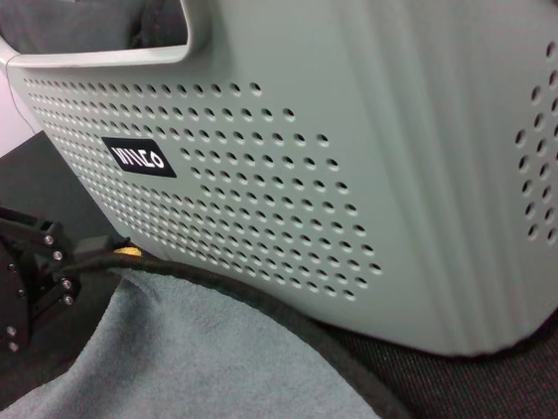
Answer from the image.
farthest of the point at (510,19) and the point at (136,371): The point at (136,371).
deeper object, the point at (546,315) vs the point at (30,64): The point at (30,64).
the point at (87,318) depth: 39.0 centimeters.
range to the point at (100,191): 36.3 centimeters.
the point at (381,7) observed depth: 14.3 centimeters.
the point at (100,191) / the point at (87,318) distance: 8.6 centimeters.
